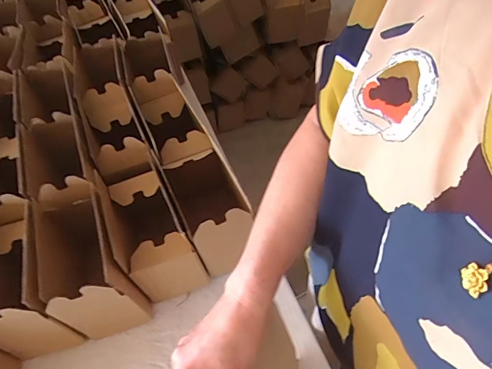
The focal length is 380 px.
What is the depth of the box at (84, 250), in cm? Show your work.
Edge pixels: (42, 186), (113, 334)
True span ≈ 28.4 cm
Apparent span = √((113 − 42)² + (334 − 186)²) = 164 px
Depth = focal length × true span ÷ apparent span = 380 × 28.4 ÷ 164 = 65.8 cm
